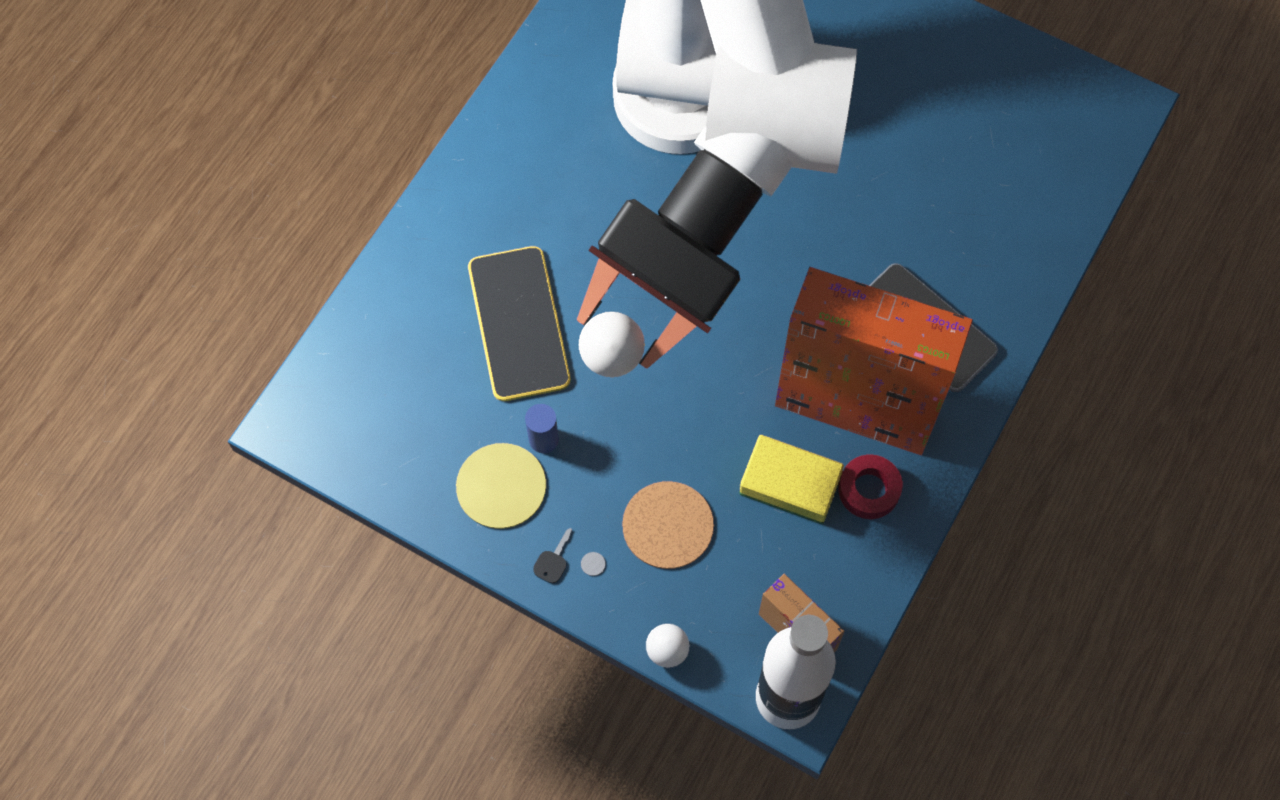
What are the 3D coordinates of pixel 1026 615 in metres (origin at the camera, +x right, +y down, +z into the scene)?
(0.500, 0.279, 2.269)

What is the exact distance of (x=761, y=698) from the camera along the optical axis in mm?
1575

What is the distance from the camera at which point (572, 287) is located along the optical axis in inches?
70.12

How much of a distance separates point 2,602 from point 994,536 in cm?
129.9

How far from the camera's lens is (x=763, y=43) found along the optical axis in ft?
4.731

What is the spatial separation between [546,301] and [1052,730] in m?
0.918

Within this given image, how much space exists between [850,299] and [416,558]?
3.095 feet

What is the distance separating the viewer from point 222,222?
249.3 cm

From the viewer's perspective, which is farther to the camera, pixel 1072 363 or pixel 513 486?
pixel 1072 363

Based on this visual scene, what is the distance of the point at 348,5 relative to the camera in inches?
103.58

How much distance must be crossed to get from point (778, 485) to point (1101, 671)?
2.559 ft

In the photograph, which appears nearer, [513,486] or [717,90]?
[717,90]

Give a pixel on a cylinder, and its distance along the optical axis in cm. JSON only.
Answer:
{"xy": [542, 428], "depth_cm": 166.3}

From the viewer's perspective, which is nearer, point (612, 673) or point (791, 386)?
point (791, 386)

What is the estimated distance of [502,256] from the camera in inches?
70.30

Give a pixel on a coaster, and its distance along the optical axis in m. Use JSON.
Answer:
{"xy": [667, 525], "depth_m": 1.680}

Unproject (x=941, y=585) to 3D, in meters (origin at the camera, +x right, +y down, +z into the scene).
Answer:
(0.393, 0.242, 2.285)

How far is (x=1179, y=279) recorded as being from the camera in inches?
96.49

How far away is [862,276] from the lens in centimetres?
178.4
